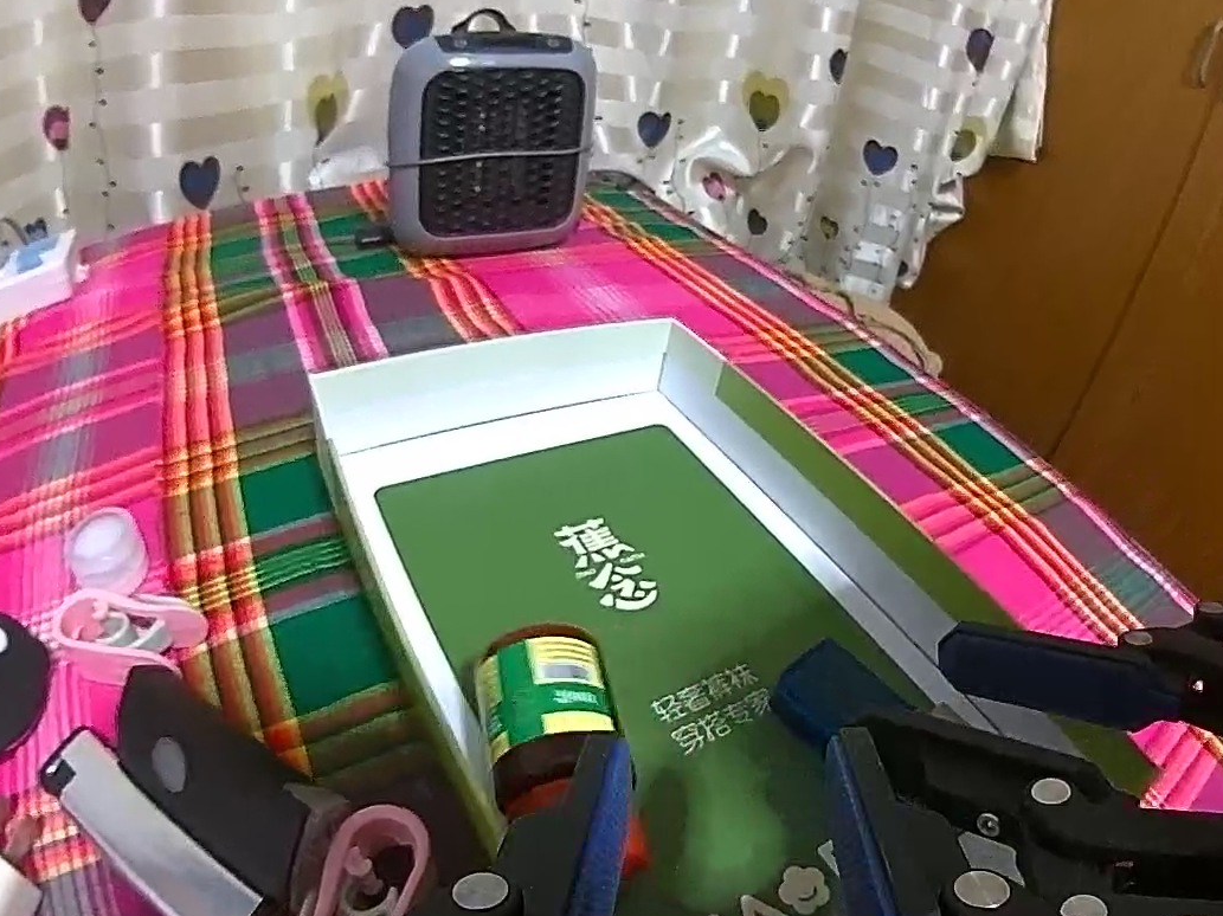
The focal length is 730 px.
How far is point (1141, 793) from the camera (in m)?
0.167
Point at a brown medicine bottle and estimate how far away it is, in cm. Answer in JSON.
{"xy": [545, 721], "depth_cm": 14.8}
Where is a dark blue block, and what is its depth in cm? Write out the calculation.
Location: (826, 689)
Endpoints: (803, 741), (868, 667)
Span in the image = sqrt((868 - 803)^2 + (741 - 667)^2) = 98 px
Actual span ≈ 2.6 cm
Distance from the camera = focal length * actual span / span in the image = 730 * 2.6 / 98 = 19.4 cm
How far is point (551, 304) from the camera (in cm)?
35.0
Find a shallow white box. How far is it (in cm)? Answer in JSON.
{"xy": [489, 375], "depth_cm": 24.8}
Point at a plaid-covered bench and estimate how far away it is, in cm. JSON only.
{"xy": [963, 470], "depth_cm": 31.4}
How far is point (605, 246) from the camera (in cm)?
42.9
